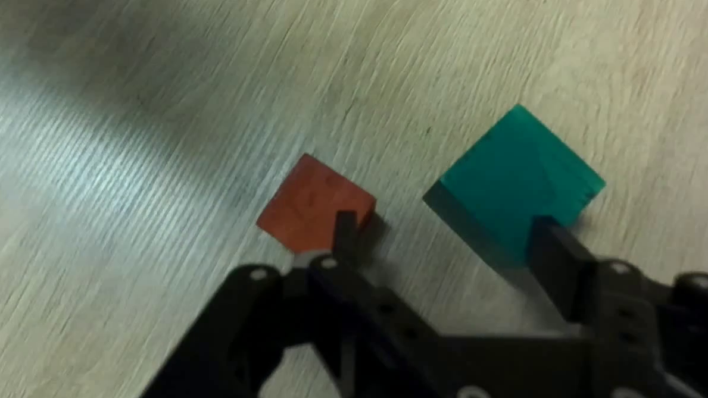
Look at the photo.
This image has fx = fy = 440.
farther one between the surface at (575, 335) and the surface at (673, 290) - The surface at (575, 335)
camera-to-surface at (433, 65) distance - 24.3 cm
distance from camera to the orange block - 18.9 cm
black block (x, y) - Black block not visible
green block position in the image - (515, 182)
